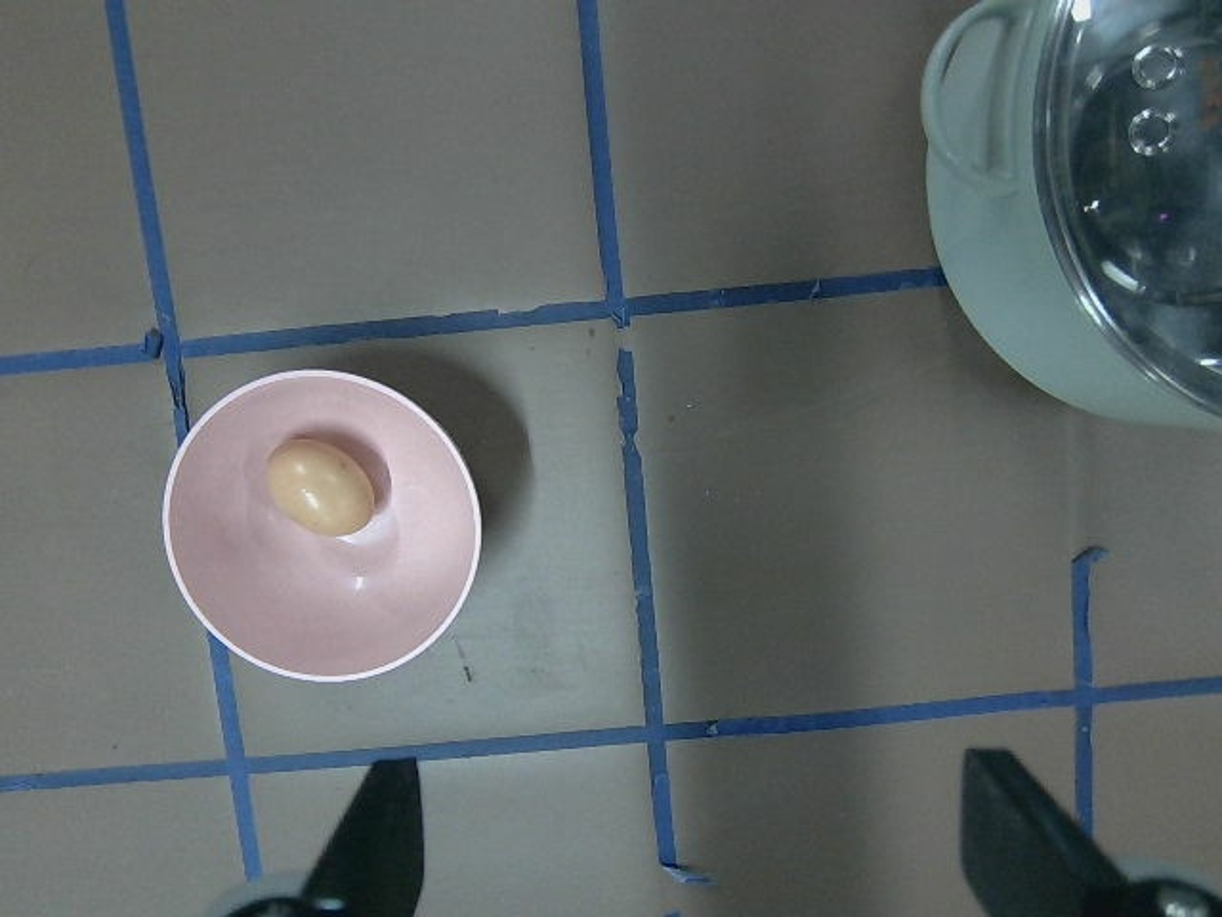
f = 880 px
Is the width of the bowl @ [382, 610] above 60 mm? yes
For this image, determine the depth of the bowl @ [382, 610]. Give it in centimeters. around 46.7 cm
